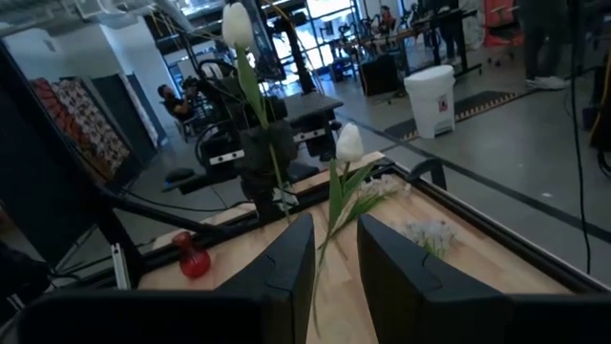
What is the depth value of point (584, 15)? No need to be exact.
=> I'd say 10 ft.
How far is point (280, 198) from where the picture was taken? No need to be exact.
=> Its depth is about 3 ft.
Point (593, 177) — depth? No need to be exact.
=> Estimated at 6 ft.
